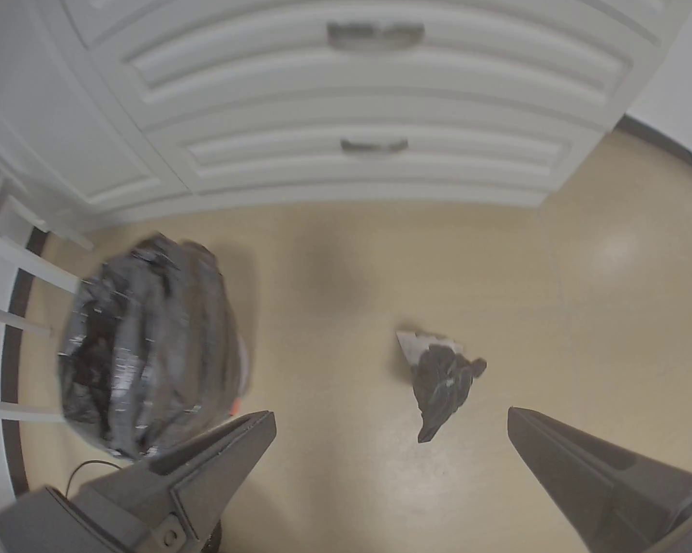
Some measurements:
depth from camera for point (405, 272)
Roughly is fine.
19 in
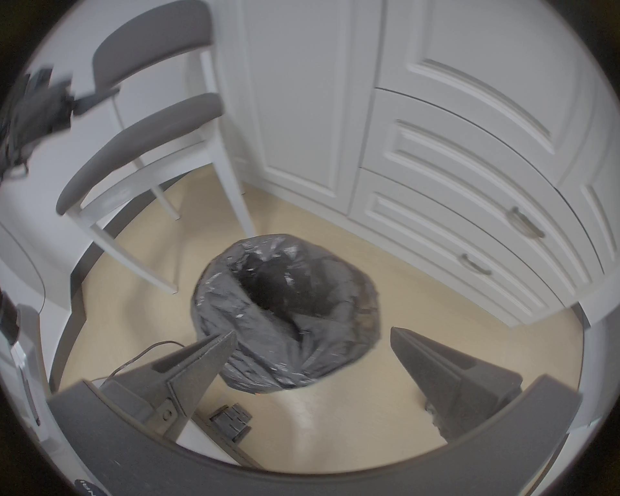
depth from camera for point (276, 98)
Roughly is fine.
13 in
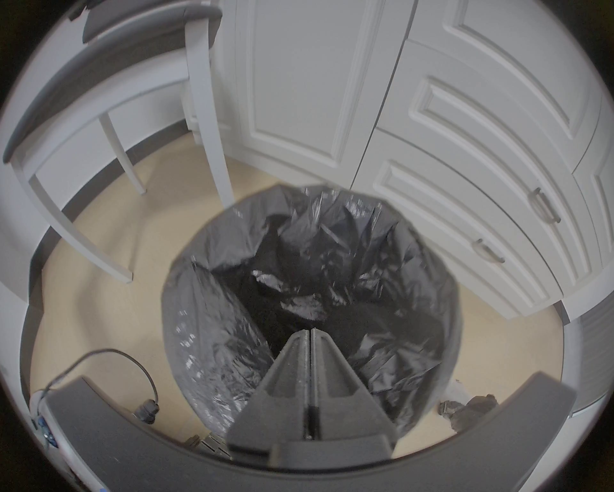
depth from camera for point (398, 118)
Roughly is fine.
9 in
